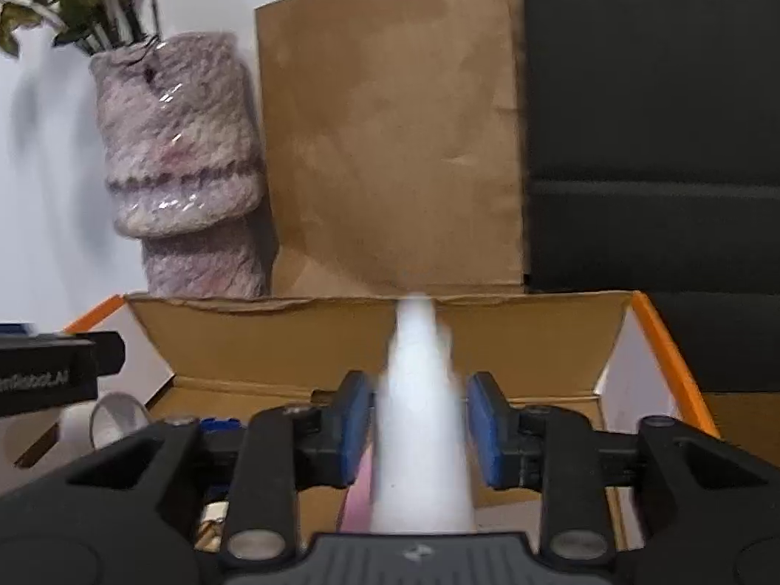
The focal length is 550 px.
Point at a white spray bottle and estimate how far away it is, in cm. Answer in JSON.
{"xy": [419, 451], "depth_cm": 11.1}
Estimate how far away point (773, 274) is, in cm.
27.3
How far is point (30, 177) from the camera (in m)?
0.600
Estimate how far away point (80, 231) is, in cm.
59.6
